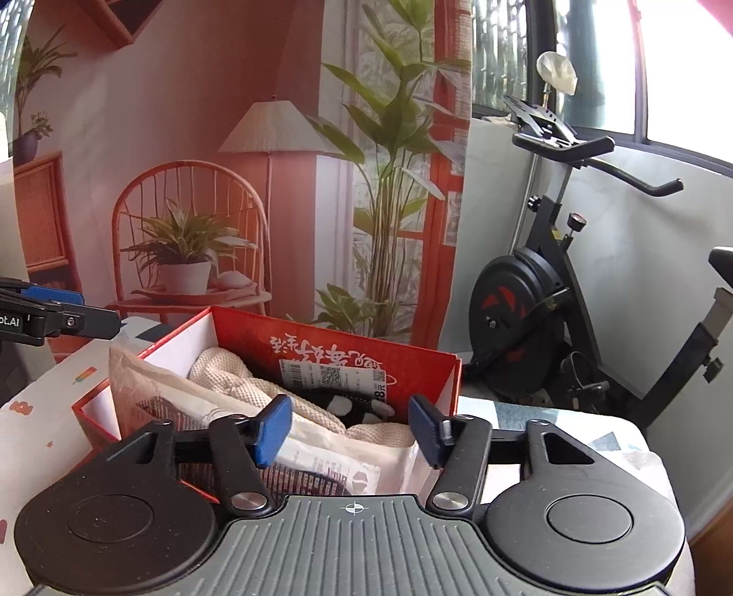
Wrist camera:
Let me know the depth of the spot at <477, 324>. (Unit: millimeters)
Around 1231 millimeters

I'd like to know which is nearer the camera: the spot at <151, 256> or the spot at <374, 413>.
The spot at <374, 413>

What's the depth of the spot at <311, 284> in this frame (millimeters)?
Around 888 millimeters

Work out whether the spot at <225, 269> or the spot at <521, 348> is the more distant one.
The spot at <521, 348>

What's the 3D distance the spot at <151, 256> to the spot at <225, 269> (millimeters)?
Around 203 millimeters

